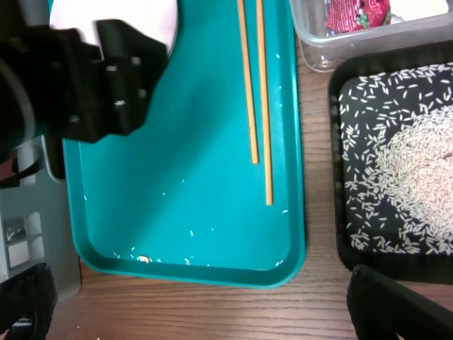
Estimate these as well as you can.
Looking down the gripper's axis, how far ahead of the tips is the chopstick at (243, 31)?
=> Still 27.2 centimeters.
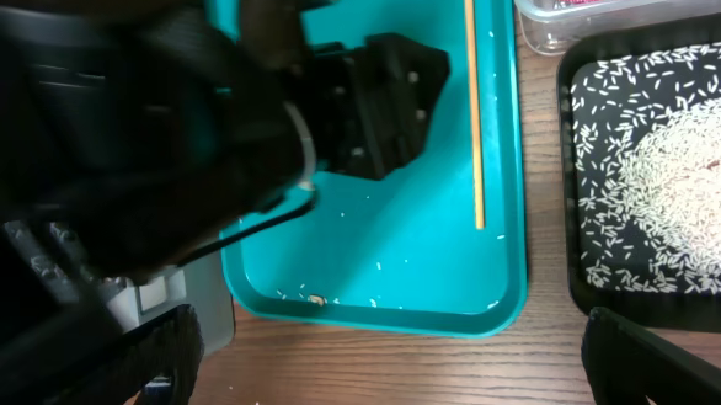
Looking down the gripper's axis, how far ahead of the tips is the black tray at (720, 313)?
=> Still 13.3 centimeters.
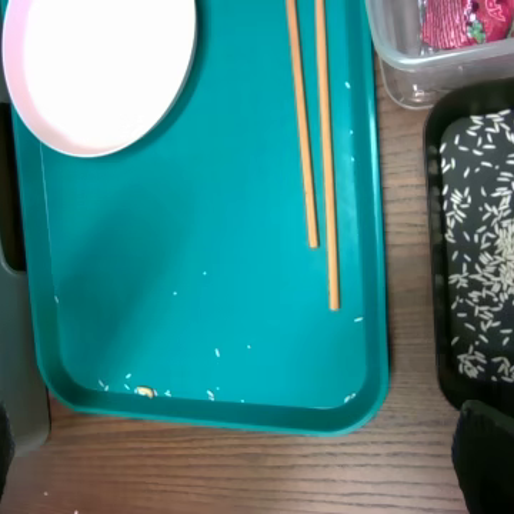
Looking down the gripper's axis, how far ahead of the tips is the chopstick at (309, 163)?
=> Still 24.3 centimeters.
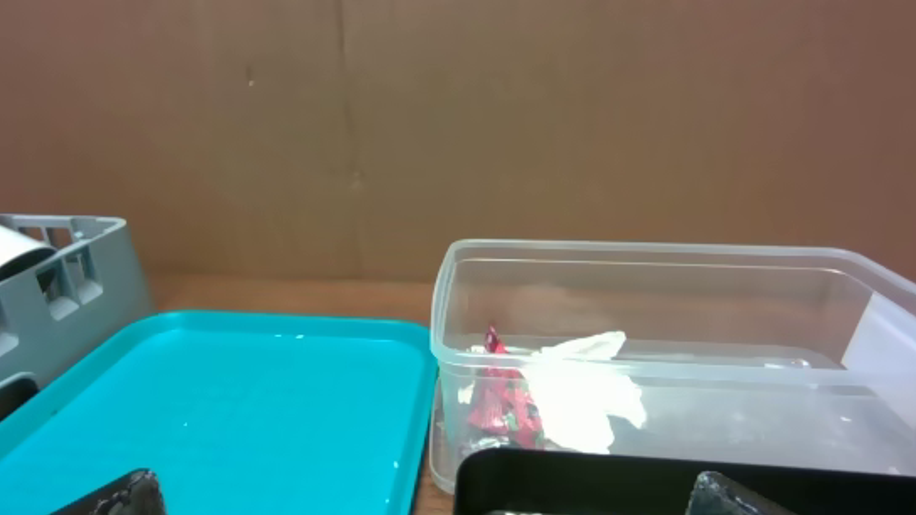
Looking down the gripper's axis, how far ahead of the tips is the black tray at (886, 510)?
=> Still 14.7 centimeters.
